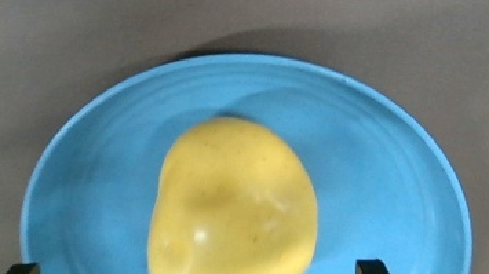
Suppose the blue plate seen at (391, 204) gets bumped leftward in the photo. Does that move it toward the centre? Yes.
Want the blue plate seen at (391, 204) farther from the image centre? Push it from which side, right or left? Left.
